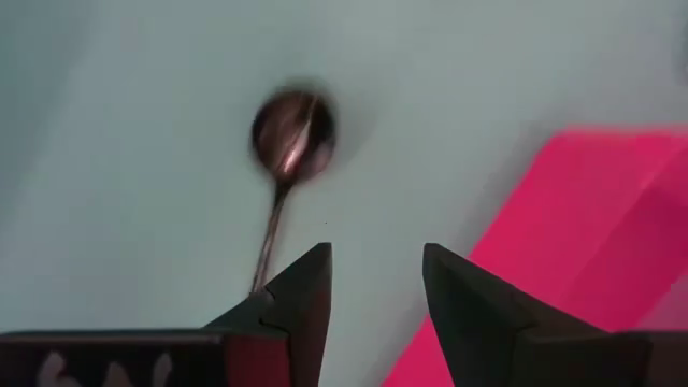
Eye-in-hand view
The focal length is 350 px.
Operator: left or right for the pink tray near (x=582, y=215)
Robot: right
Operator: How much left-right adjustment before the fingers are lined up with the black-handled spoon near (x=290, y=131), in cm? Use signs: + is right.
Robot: -3.5
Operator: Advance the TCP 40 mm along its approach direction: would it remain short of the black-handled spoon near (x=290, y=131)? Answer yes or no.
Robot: yes
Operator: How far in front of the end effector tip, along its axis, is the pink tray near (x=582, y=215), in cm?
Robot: 4.9
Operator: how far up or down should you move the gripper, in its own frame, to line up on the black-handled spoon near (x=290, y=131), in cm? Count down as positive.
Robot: -3.0
